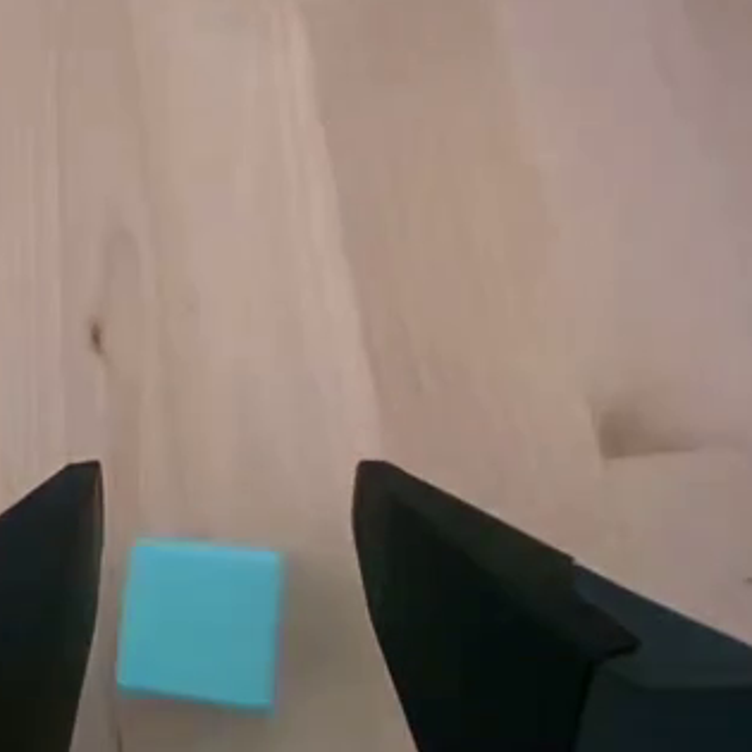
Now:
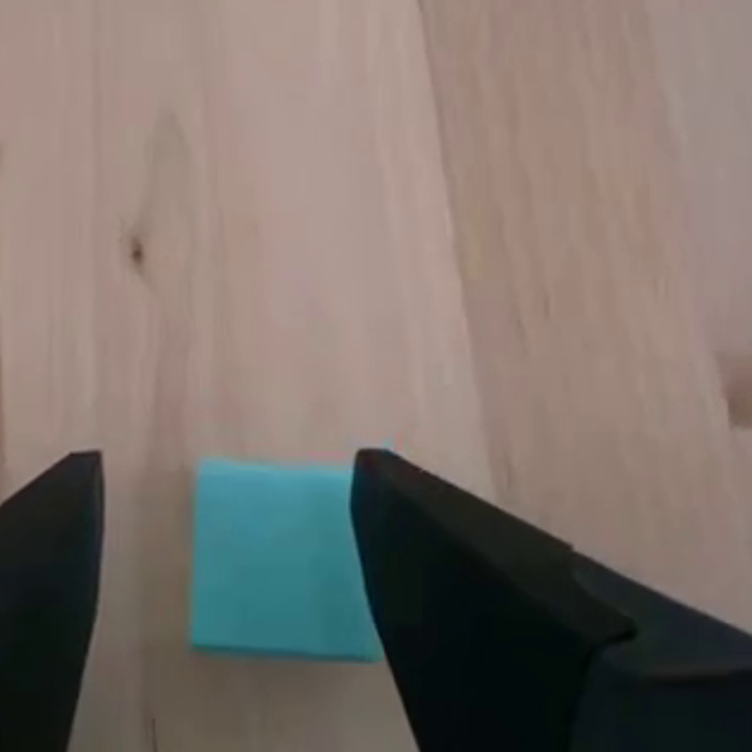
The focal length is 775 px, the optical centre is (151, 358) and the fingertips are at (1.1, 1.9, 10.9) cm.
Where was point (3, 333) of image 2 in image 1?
out of view
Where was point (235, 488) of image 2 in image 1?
[167, 563]
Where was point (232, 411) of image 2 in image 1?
[178, 467]
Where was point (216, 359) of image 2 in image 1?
[163, 426]
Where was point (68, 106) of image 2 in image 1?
[39, 219]
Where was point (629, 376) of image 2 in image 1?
[512, 421]
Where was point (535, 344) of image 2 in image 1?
[432, 400]
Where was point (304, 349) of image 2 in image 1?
[236, 415]
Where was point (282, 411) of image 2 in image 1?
[220, 464]
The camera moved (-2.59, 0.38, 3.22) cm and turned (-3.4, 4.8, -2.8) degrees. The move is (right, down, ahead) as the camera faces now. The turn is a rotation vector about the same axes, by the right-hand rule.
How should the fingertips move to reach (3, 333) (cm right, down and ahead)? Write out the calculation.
In image 1: out of view, so can't triangulate
Estimated depth ≈ 15.6 cm
Right of the camera = (x − centre x) × depth / focal length = (3 − 151) × 15.6 / 775 = -3.0 cm
Down from the camera = (y − centre y) × depth / focal length = (333 − 358) × 15.6 / 775 = -0.5 cm
From the fingertips = (right, down, depth) − fingertips = (-3.0, -0.5, 15.6) − (1.1, 1.9, 10.9) = (-4.1, -2.4, 4.7) cm
Would closing now pinch that exact spot? no
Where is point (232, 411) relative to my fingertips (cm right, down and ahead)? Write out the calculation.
In image 1: (178, 467)
Lens distortion: small
Without the rotation = (178, 467) rotated by (3.4, -4.8, 2.8) degrees = (109, 420)
Disparity in x = 109 − 232 = -123 px
Pixels from centre = 109 − 151 = -42 px
Depth = (focal length × move right − pixels from centre × move ahead) / disparity = (775 × (-2.59) − (-42) × 3.22) / (-123) = (-2007.25 − (-135.24)) / (-123) = -1872.01 / (-123) = 15.2 cm
Right of the camera = (x − centre x) × depth / focal length = (232 − 151) × 15.2 / 775 = 1.6 cm
Down from the camera = (y − centre y) × depth / focal length = (411 − 358) × 15.2 / 775 = 1.0 cm
From the fingertips = (right, down, depth) − fingertips = (1.6, 1.0, 15.2) − (1.1, 1.9, 10.9) = (0.5, -0.9, 4.3) cm
Would closing now pinch that exact spot? no
